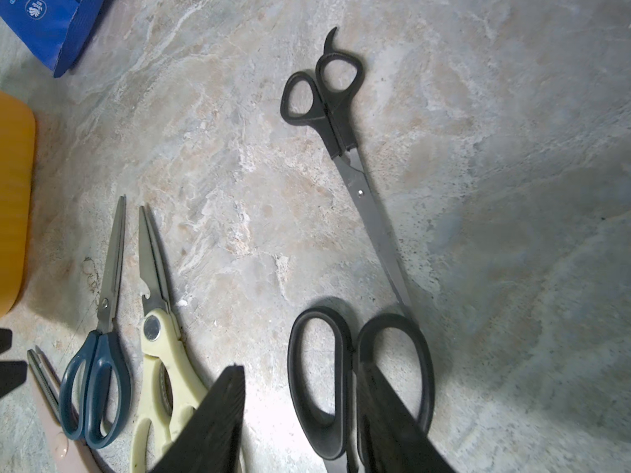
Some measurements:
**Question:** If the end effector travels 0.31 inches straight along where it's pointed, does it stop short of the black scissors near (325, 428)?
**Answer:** Yes.

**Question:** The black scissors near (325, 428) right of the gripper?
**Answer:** Yes.

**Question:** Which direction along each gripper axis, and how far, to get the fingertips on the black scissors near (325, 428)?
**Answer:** 0.6 inches to the right; 2.4 inches down; 0.8 inches forward.

